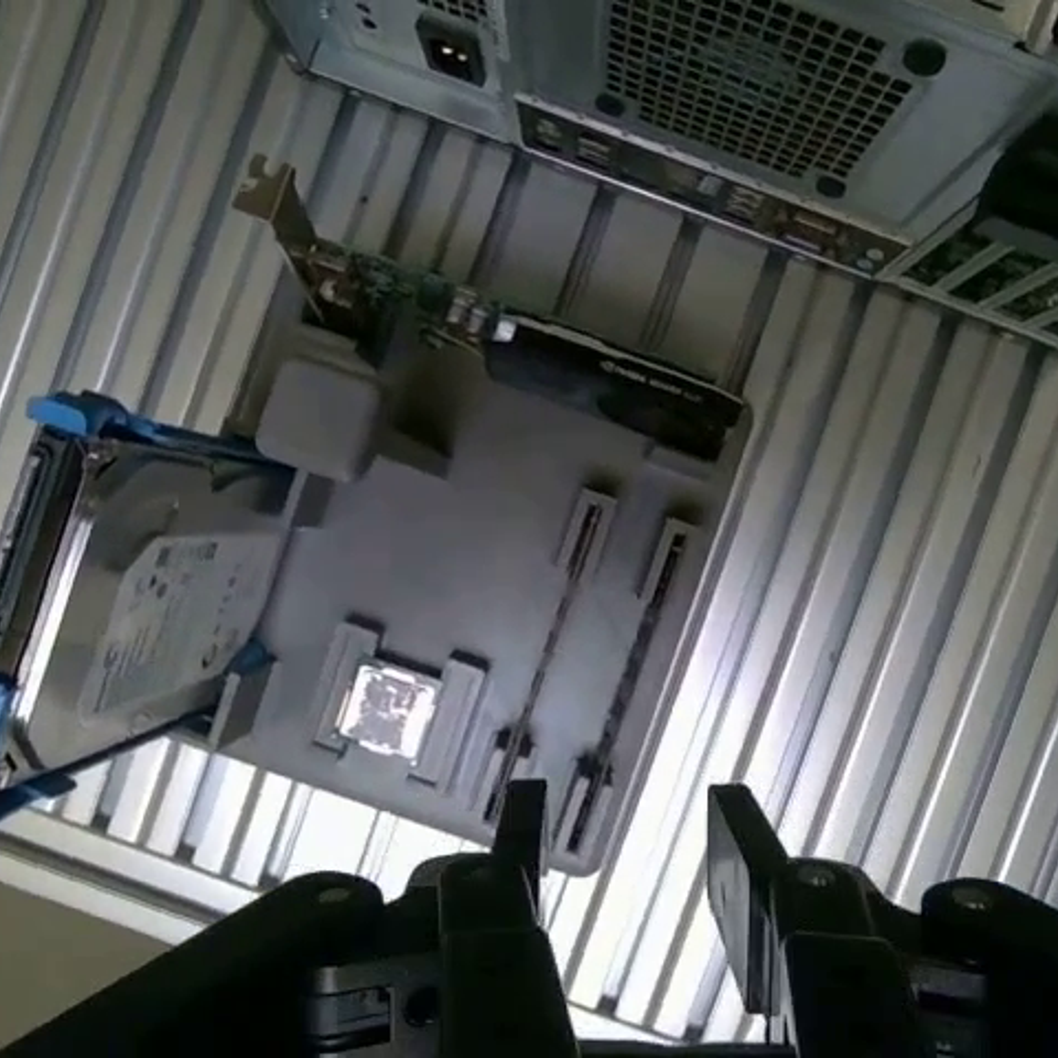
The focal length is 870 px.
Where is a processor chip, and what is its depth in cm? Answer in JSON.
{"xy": [386, 710], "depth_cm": 36.0}
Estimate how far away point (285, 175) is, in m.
0.251
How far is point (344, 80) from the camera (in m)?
0.365
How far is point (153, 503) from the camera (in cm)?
25.4
